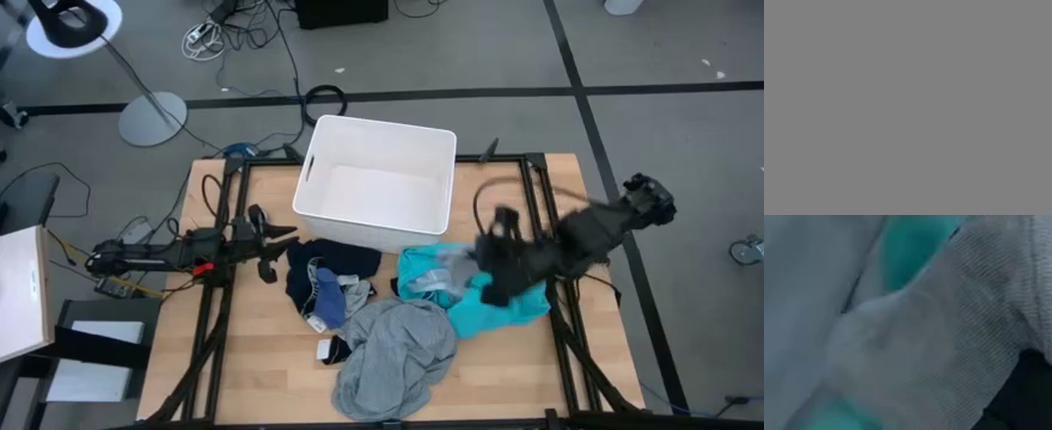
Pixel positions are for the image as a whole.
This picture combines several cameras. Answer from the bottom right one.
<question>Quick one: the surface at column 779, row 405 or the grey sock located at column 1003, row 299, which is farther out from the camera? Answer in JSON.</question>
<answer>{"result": "surface at column 779, row 405"}</answer>
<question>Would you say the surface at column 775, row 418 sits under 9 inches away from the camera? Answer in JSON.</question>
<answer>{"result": false}</answer>
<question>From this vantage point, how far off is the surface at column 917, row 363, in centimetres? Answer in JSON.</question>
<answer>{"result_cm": 14.2}</answer>
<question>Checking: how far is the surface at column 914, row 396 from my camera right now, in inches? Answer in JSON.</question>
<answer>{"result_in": 5.7}</answer>
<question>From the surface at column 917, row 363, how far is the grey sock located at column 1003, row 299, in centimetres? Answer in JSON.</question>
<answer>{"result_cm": 3.9}</answer>
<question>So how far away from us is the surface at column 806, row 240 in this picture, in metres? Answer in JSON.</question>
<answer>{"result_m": 0.343}</answer>
